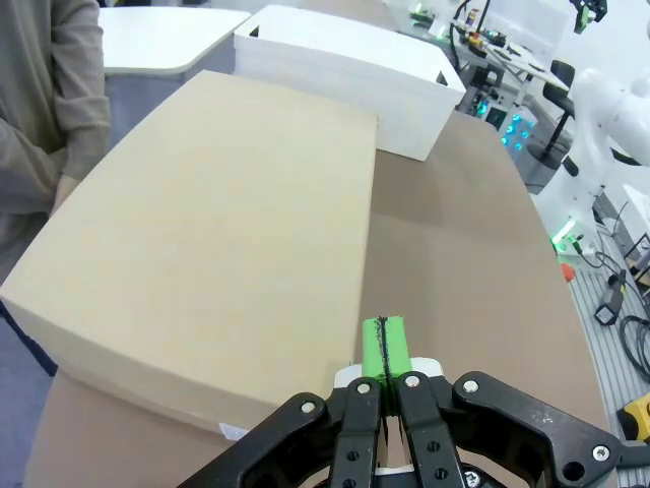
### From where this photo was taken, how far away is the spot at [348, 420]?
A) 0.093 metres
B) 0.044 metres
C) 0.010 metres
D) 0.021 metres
A

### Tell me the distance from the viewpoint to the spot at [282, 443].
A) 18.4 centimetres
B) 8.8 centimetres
B

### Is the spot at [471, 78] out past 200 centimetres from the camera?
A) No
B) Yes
B

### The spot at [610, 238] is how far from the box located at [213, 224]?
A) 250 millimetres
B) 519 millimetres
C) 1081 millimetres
C

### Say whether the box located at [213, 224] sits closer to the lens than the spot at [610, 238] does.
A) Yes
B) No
A

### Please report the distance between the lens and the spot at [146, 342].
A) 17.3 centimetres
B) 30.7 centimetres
A

